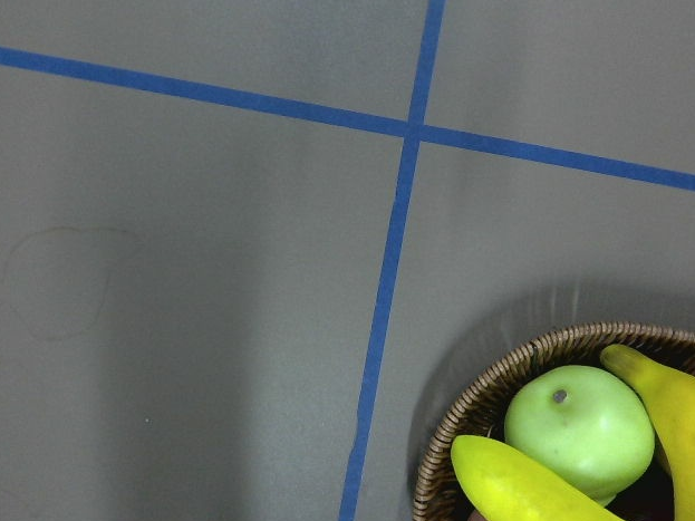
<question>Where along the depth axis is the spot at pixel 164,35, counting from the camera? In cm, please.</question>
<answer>30.3 cm</answer>
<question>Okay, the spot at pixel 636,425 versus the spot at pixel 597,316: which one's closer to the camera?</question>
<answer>the spot at pixel 636,425</answer>
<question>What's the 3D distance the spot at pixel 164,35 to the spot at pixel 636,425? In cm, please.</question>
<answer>34.0 cm</answer>
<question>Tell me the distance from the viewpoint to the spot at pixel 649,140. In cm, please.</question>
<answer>32.3 cm</answer>
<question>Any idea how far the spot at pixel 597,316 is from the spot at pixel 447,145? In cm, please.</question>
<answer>14.6 cm</answer>
